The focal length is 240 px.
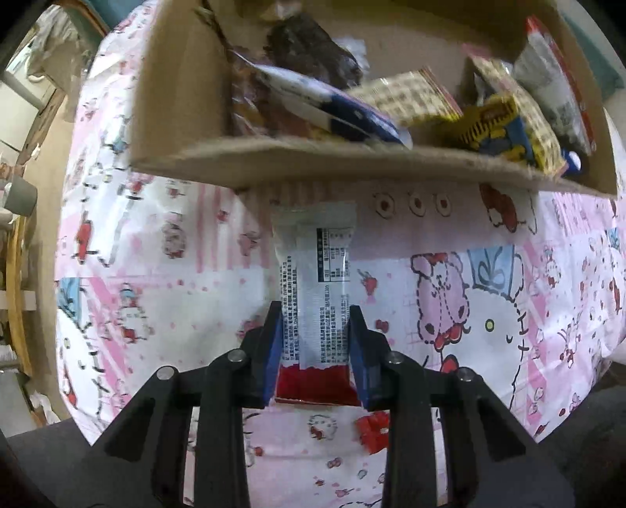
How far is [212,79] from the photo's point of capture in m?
0.090

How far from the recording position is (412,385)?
62mm

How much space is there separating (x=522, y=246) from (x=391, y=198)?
123 mm

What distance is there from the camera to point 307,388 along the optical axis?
104 mm

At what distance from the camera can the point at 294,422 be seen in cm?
11.3

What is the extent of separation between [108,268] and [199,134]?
11.5 centimetres

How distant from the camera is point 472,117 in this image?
9.9 cm

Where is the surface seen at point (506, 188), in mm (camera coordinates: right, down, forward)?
(162, -52, 151)

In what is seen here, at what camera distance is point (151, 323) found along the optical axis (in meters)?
0.119

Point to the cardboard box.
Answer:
(313, 160)

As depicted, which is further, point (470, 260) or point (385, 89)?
point (470, 260)

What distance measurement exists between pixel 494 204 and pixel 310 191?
143 millimetres

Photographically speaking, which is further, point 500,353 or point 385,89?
point 500,353

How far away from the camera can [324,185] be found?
5.57 inches

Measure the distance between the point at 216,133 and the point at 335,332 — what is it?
0.363 feet

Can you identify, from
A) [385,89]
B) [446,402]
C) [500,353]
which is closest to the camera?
[446,402]

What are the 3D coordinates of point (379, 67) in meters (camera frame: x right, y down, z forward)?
(0.045, -0.128, 0.128)

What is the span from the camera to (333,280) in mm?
110
